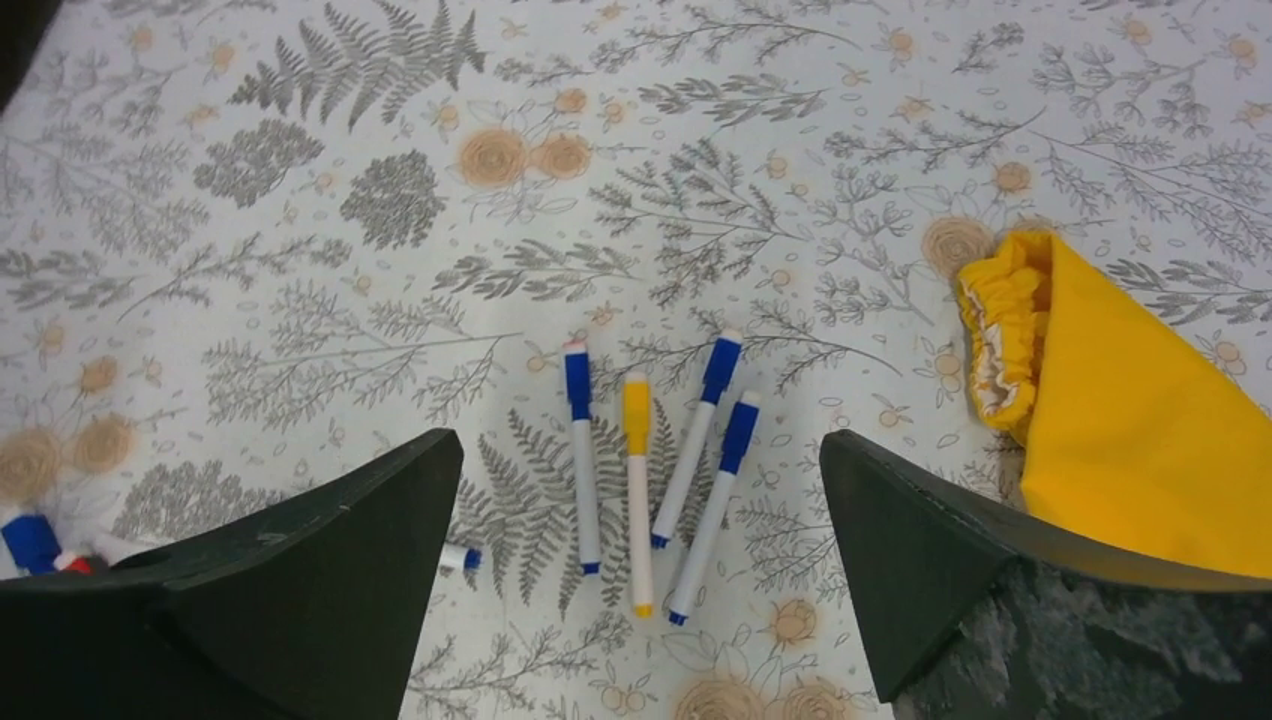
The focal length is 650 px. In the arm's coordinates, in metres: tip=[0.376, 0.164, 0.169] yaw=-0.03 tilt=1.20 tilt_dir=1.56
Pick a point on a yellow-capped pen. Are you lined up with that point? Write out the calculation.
Yellow-capped pen: pixel (636, 486)
Spot straight below the gripper: (658, 517)
Error right in the image: about -0.010 m
Error up in the image: about 0.015 m
Image right, in the arm's axes = (cos(yaw), sin(yaw)) = (cos(-0.03), sin(-0.03)) = (1.000, -0.030)
Image up, in the arm's axes = (-sin(yaw), cos(yaw)) = (0.030, 1.000)
Move = error right * image right + error up * image up = -0.010 * (1.000, -0.030) + 0.015 * (0.030, 1.000) = (-0.010, 0.015) m
New position = tip + move = (0.376, 0.164) + (-0.010, 0.015) = (0.366, 0.179) m
Distance to move = sqrt((-0.010)^2 + 0.015^2) = 0.018 m
Lined up (within 0.02 m)? 0.018 < 0.02, so yes
